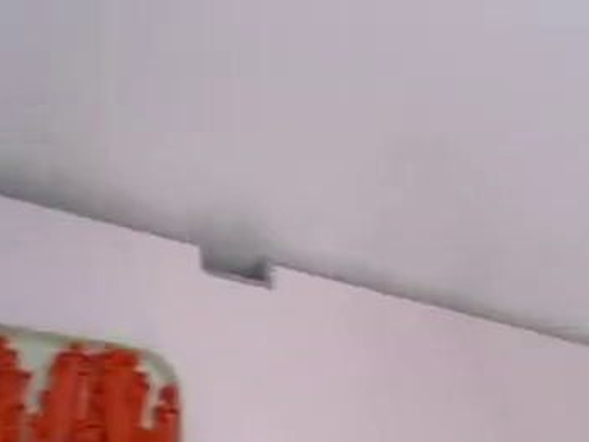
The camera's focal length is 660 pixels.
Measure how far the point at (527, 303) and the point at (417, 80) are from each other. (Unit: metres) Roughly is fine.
0.34 m
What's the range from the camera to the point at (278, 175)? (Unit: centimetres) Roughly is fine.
57 cm
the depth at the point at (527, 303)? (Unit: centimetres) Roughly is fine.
74 cm
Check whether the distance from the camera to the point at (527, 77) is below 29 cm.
no
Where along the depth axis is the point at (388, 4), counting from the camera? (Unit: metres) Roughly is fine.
0.49 m
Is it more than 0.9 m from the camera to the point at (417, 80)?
no
